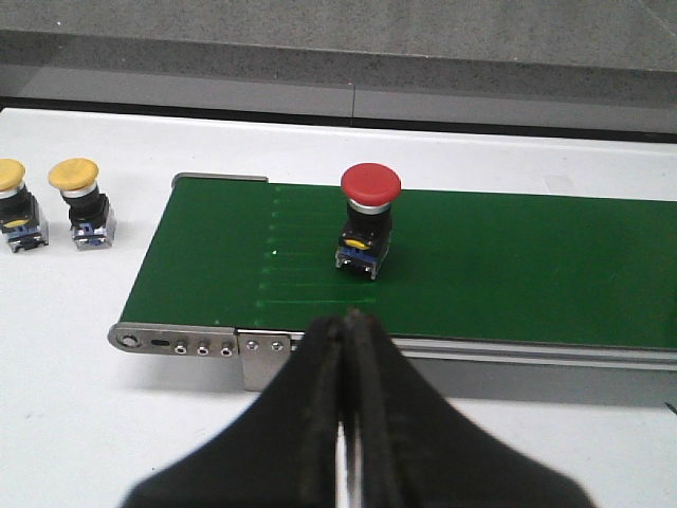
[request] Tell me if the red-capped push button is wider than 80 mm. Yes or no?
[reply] no
